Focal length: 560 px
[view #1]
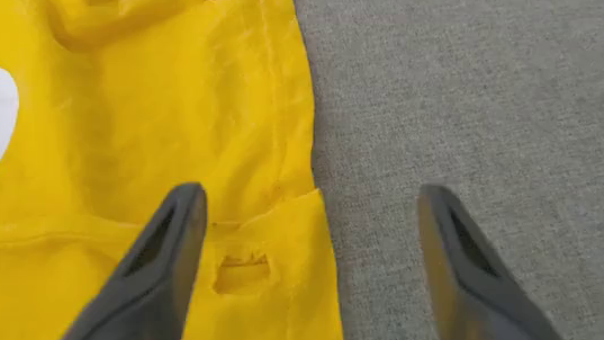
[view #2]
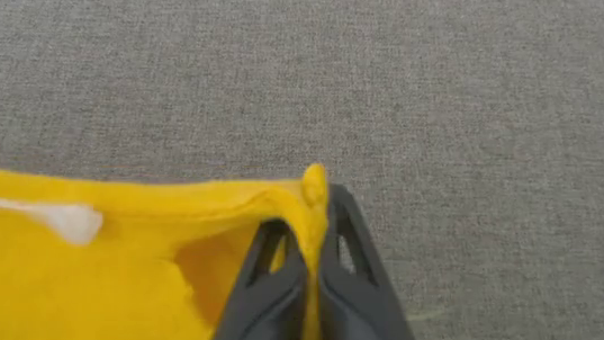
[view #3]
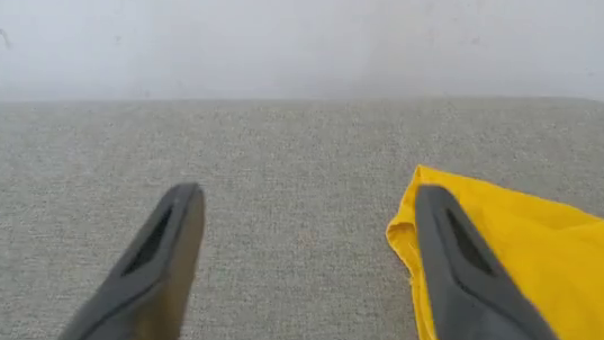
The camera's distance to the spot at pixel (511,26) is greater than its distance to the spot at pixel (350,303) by 8.5 in.
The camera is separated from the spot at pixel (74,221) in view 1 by 7.5 in.
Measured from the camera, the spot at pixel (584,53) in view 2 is 9.0 in away.
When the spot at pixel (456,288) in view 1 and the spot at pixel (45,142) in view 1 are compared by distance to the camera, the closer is the spot at pixel (456,288) in view 1.
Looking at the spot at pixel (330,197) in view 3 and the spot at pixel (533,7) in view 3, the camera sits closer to the spot at pixel (330,197) in view 3.
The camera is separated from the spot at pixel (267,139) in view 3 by 14.7 in.
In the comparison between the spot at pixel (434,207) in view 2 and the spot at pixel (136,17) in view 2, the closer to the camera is the spot at pixel (434,207) in view 2.
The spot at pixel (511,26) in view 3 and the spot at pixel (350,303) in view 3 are 13.2 in apart.
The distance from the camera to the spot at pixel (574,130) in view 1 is 8.2 in.
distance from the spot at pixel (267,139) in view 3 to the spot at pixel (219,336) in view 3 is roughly 6.0 in
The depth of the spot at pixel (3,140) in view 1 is 9.1 in.
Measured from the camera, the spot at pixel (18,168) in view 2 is 7.6 in away.
